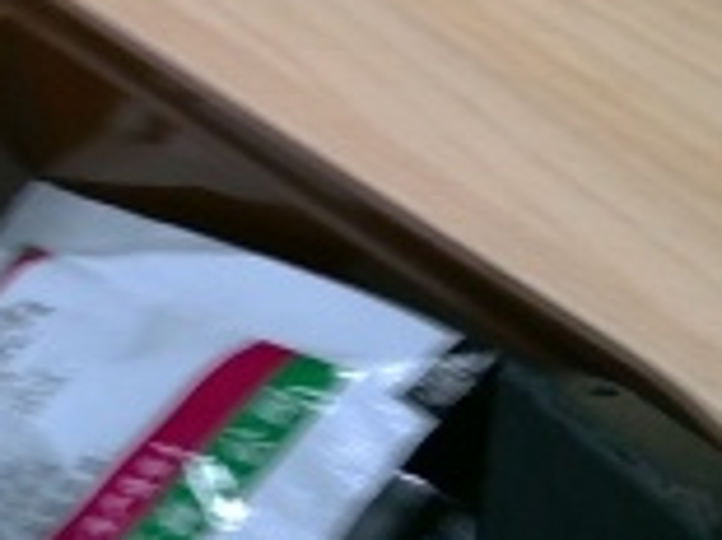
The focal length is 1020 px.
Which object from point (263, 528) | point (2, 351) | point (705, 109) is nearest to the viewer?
point (263, 528)

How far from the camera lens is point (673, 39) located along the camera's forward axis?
0.217m

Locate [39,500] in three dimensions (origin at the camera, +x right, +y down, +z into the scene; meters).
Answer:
(-0.034, 0.024, 0.102)

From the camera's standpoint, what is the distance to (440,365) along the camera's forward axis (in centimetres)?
10.7

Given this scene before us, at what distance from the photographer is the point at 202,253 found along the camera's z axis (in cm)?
12.6

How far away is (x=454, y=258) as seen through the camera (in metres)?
0.111

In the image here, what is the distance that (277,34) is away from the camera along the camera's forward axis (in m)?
0.207

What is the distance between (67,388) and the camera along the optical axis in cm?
11.2

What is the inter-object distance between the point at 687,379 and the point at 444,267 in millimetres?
84

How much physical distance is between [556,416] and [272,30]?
139 millimetres

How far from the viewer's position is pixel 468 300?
0.370 feet

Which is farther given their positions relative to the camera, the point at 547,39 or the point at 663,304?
the point at 547,39

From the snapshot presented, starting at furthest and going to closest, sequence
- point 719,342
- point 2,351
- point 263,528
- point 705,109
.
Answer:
point 705,109 → point 719,342 → point 2,351 → point 263,528

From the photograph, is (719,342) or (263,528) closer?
(263,528)

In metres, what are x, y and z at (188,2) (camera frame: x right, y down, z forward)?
(-0.035, -0.054, 0.208)

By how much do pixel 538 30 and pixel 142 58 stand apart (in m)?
0.114

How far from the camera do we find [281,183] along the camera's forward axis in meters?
0.117

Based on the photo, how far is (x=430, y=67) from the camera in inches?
8.16

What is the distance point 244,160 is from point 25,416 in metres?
0.039

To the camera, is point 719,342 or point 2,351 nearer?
point 2,351

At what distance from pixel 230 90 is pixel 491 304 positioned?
0.102 m

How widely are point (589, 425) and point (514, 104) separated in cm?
12.8

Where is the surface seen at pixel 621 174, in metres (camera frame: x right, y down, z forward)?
(0.045, -0.016, 0.200)
